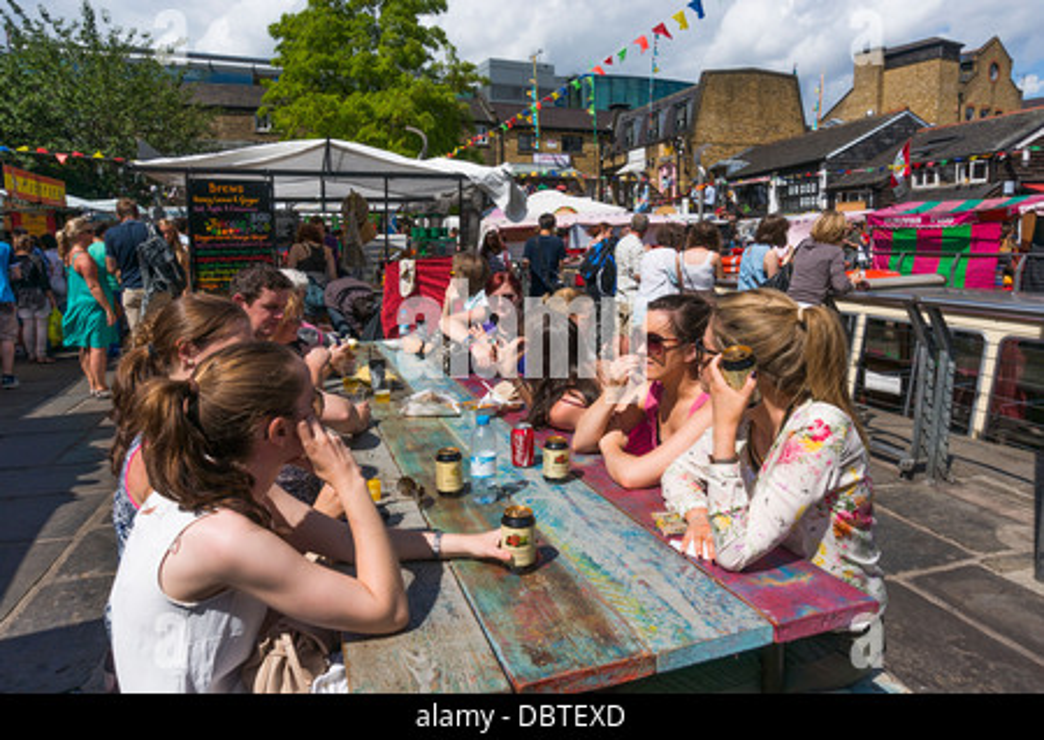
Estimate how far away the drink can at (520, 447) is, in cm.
266.6
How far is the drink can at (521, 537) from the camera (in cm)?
180.0
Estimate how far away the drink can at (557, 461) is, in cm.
249.6
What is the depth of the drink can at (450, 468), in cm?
238.9
